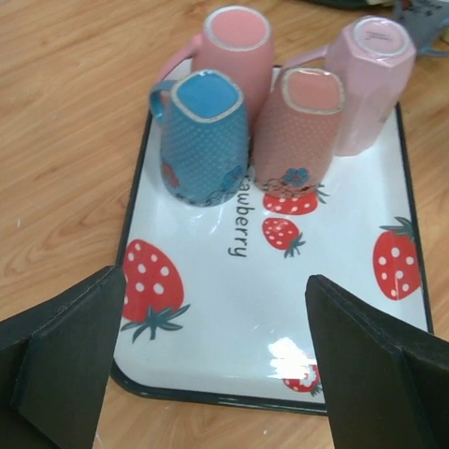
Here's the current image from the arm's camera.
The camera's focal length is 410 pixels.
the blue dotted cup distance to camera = 0.298 m
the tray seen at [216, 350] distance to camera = 0.325 m
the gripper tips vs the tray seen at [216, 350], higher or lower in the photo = Higher
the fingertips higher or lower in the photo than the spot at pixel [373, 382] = Higher
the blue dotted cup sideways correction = Left: 0.011 m
